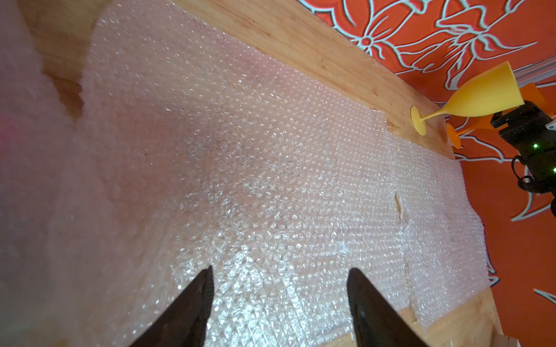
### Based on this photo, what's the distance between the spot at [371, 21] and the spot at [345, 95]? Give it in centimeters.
Approximately 19.0 centimeters.

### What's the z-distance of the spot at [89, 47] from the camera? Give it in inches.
The camera is 5.9 inches from the spot at [89, 47].

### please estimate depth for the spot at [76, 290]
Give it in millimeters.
118 millimeters.

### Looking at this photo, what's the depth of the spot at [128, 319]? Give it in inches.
Approximately 5.0 inches.

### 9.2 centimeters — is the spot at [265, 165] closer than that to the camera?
no

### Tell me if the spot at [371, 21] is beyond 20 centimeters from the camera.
yes

